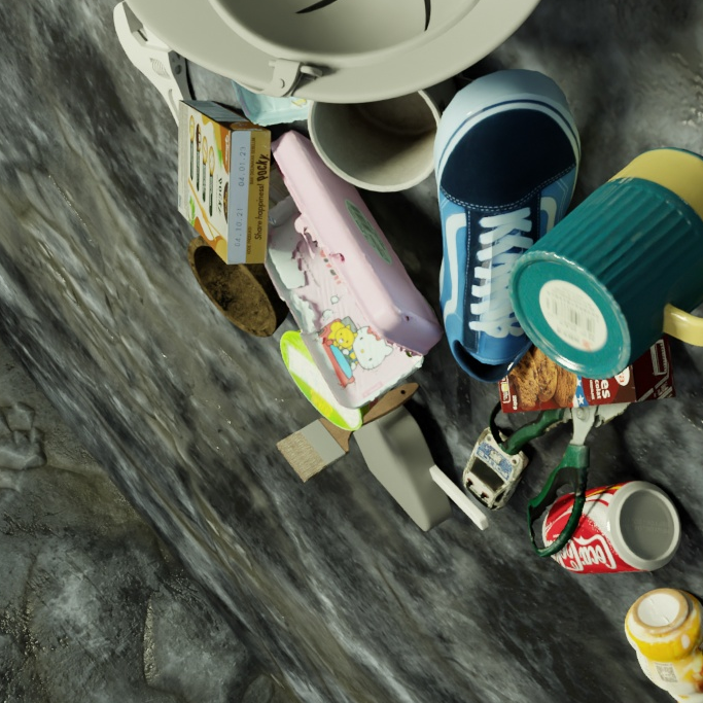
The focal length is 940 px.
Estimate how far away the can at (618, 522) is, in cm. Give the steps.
Opposite edges: (541, 530), (681, 524)
Actual size ≈ 10.5 cm
Apparent size = sqrt((681 - 541)^2 + (530 - 524)^2) = 140 px
Depth = focal length * actual size / apparent size = 940 * 10.5 / 140 = 70.5 cm
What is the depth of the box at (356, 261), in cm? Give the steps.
Opposite edges: (272, 146), (413, 372)
Actual size ≈ 19.8 cm
Apparent size = sqrt((413 - 272)^2 + (372 - 146)^2) = 266 px
Depth = focal length * actual size / apparent size = 940 * 19.8 / 266 = 70.0 cm
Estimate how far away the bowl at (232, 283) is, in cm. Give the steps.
Opposite edges: (193, 239), (274, 332)
Actual size ≈ 12.4 cm
Apparent size = sqrt((274 - 193)^2 + (332 - 239)^2) = 123 px
Depth = focal length * actual size / apparent size = 940 * 12.4 / 123 = 94.8 cm
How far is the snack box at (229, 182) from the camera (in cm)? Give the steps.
Opposite edges: (223, 106), (223, 262)
Actual size ≈ 13.0 cm
Apparent size = 262 - 106 = 156 px
Depth = focal length * actual size / apparent size = 940 * 13.0 / 156 = 78.3 cm
